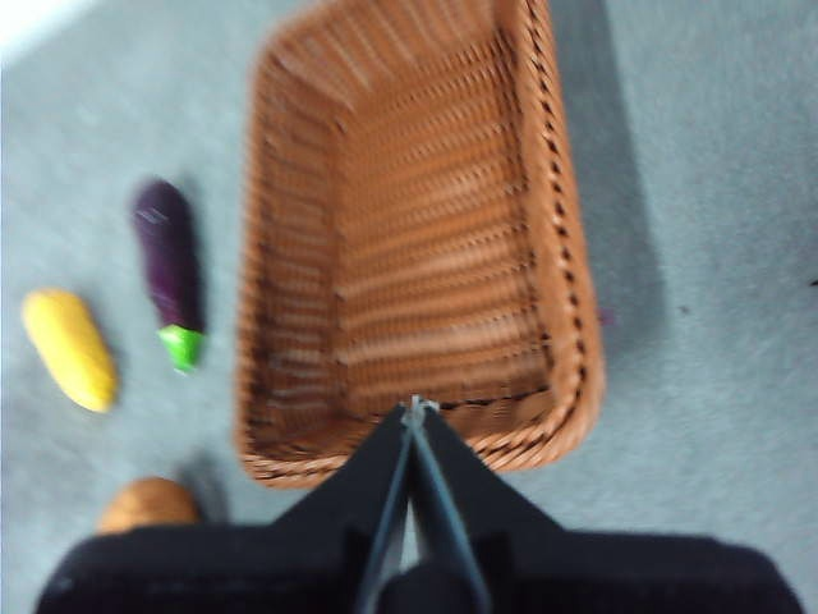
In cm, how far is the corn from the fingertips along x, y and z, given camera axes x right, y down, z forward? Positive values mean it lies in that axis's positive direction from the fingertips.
(-28.5, -0.3, 33.2)

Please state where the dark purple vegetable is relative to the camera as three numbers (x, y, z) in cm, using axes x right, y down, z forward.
(-19.6, -6.5, 44.4)

